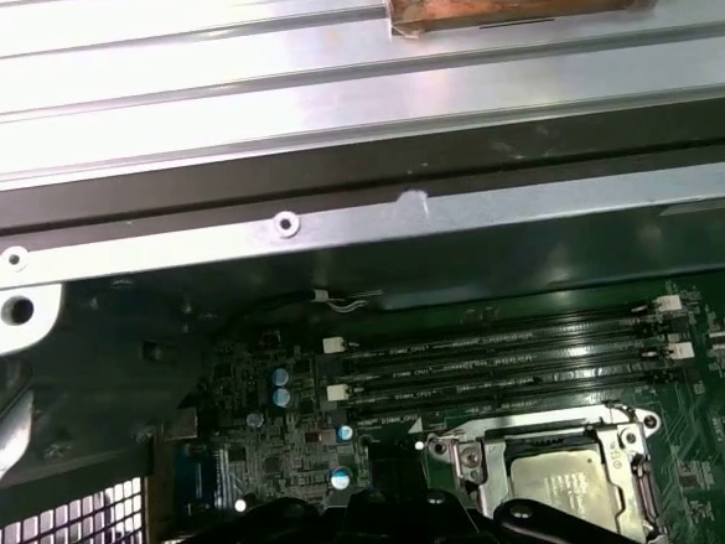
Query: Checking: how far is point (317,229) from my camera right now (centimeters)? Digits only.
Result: 9
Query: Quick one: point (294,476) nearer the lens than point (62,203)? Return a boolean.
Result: false
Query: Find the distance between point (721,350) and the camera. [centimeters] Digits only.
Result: 22
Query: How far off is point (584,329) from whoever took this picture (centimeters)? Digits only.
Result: 22
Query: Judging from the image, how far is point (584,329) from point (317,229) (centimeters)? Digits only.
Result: 18
